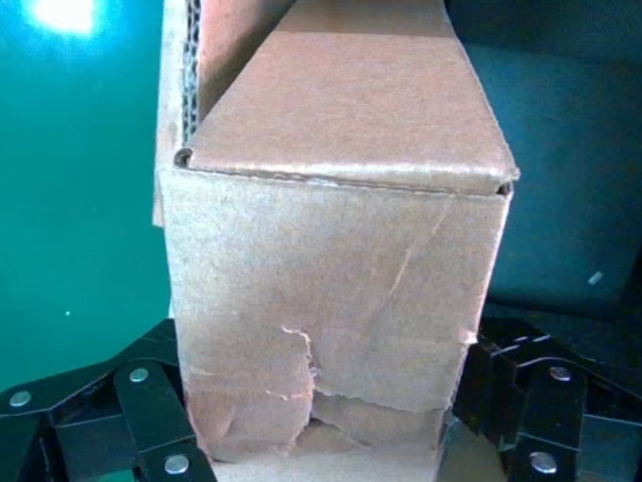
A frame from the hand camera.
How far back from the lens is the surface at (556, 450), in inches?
3.8 inches

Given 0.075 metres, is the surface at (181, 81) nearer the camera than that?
no

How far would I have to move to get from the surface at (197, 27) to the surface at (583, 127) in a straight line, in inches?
11.3 inches

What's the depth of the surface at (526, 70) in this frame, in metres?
0.350 metres

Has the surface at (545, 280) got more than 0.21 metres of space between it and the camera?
yes

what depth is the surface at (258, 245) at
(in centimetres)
10.2 centimetres

